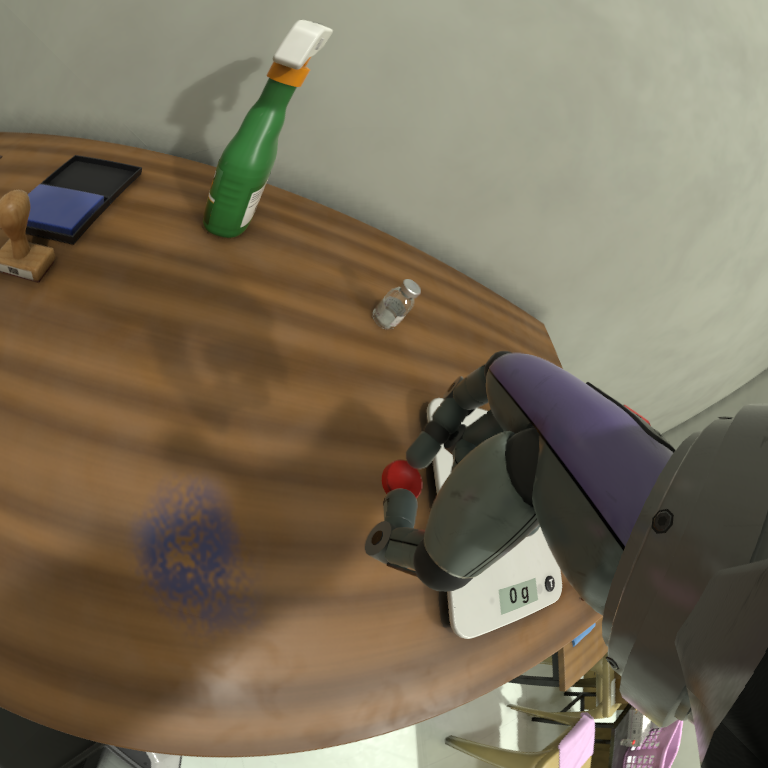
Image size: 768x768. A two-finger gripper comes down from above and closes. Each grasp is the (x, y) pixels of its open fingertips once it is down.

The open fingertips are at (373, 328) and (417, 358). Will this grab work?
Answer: No

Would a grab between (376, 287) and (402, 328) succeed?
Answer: Yes

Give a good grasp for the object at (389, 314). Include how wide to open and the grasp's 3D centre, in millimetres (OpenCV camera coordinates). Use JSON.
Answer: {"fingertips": [[375, 283], [413, 330]], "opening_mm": 64, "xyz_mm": [10, -79, 328]}

